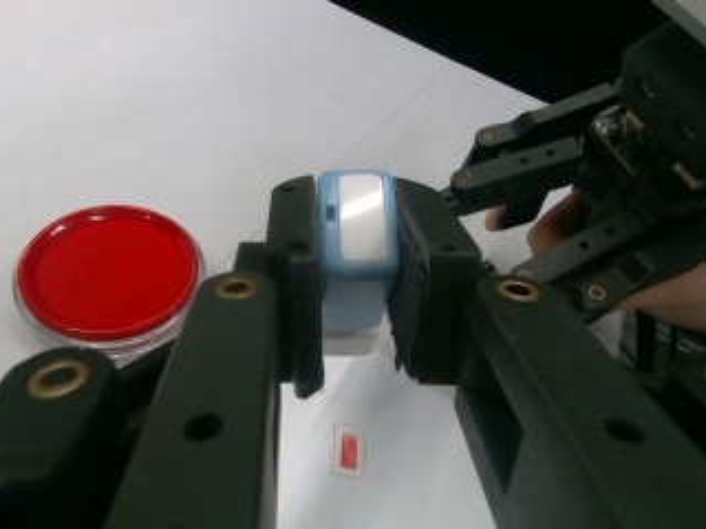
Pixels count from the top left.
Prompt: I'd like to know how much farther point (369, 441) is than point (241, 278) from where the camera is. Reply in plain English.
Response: It's 12.7 centimeters deeper.

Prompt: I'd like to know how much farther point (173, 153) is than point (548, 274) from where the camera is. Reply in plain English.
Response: It's 11.9 centimeters deeper.

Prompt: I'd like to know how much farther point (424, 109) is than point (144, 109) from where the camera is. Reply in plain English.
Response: It's 9.7 centimeters deeper.

